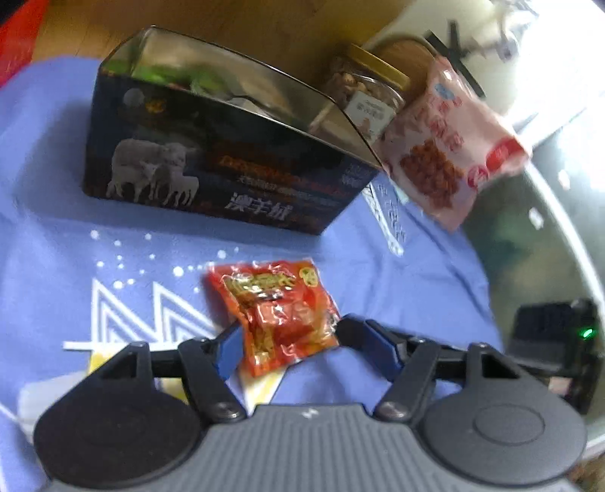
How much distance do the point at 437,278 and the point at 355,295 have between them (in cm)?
18.0

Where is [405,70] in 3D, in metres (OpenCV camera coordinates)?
(0.151, -0.296, 0.350)

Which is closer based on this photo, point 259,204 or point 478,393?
point 478,393

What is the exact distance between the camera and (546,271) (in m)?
0.448

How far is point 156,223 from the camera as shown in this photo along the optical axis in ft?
0.508

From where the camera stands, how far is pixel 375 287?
25.4cm

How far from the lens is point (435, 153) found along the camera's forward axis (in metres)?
0.391

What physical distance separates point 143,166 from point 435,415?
0.171 m

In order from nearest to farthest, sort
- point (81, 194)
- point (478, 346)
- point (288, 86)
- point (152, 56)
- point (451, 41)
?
point (478, 346), point (81, 194), point (152, 56), point (288, 86), point (451, 41)

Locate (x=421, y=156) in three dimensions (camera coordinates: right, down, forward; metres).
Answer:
(0.179, -0.165, 0.405)

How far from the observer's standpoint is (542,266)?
456mm

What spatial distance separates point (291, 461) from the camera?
4.2cm

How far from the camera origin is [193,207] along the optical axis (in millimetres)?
174

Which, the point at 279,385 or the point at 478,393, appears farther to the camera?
the point at 279,385

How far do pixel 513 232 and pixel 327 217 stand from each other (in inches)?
20.62

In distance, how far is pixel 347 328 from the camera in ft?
0.464

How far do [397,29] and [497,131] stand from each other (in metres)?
0.226

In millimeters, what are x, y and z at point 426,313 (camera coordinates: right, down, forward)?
(130, 59, 291)

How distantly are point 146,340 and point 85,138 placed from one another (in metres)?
0.156

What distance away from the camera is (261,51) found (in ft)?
0.950

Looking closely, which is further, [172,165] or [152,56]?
[152,56]

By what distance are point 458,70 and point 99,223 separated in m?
0.562

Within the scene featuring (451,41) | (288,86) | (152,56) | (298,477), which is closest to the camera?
(298,477)
